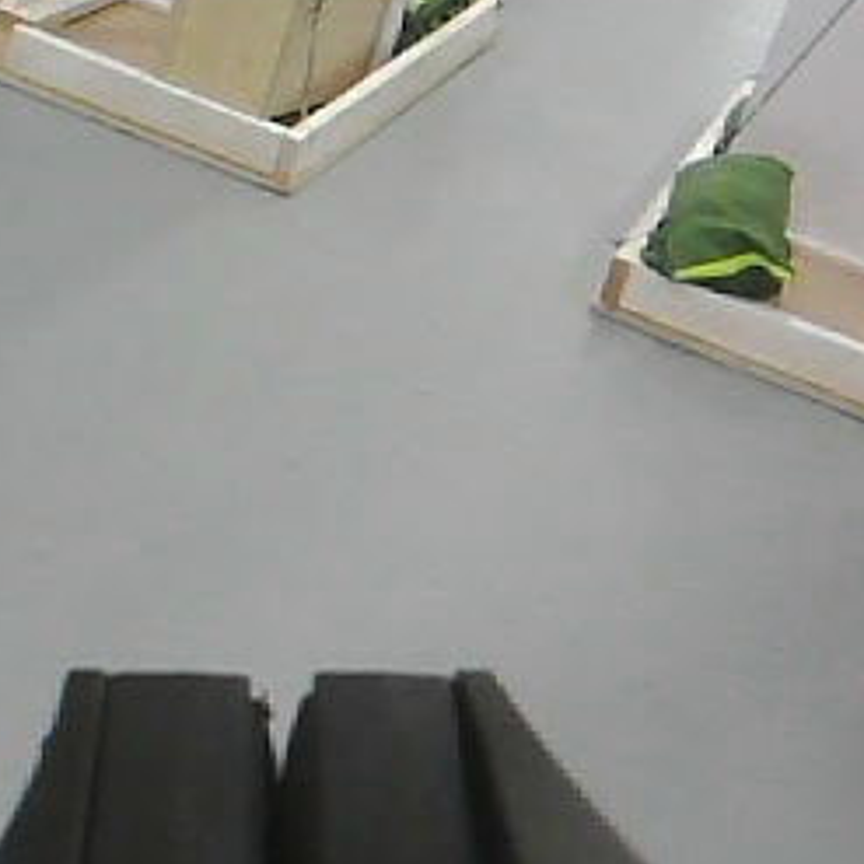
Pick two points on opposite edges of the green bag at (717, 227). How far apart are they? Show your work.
Actual size ≈ 19.8 cm
Opposite edges: (655, 227), (785, 227)
Apparent size = 785 − 655 = 130 px
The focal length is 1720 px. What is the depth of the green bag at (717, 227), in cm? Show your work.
Depth = focal length × actual size ÷ apparent size = 1720 × 19.8 ÷ 130 = 262.0 cm
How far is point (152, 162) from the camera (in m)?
2.75
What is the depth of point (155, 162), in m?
2.75
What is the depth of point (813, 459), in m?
2.37
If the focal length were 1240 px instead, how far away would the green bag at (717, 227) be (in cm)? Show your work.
Depth = focal length × actual size ÷ apparent size = 1240 × 19.8 ÷ 130 = 188.9 cm
